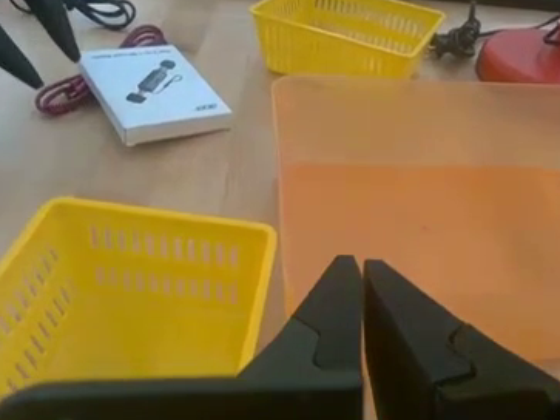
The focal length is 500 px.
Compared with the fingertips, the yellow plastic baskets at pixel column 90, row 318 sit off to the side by 12.8 centimeters left.
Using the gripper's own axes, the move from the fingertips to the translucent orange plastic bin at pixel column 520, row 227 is 12.8 centimeters right, 7.7 centimeters down and 22.5 centimeters forward.
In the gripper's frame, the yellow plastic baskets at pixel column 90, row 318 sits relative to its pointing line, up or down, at 8.6 centimeters down.
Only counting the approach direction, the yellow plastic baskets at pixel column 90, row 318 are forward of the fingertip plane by 12.4 centimeters.
